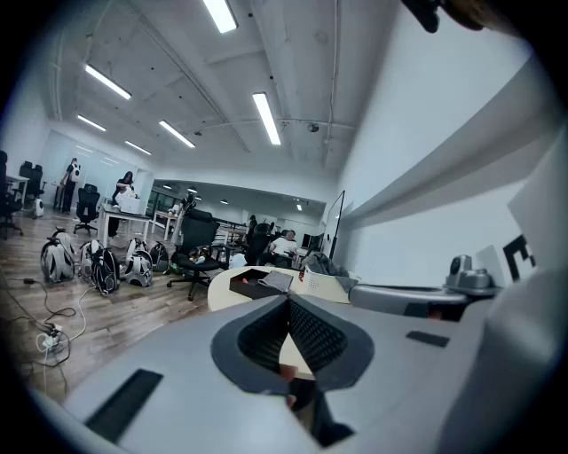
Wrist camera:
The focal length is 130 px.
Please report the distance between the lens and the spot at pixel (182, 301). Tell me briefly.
Close to 1.20m.
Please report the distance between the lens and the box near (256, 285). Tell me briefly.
Close to 0.51m.
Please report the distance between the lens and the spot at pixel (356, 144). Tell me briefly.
Close to 1.71m.
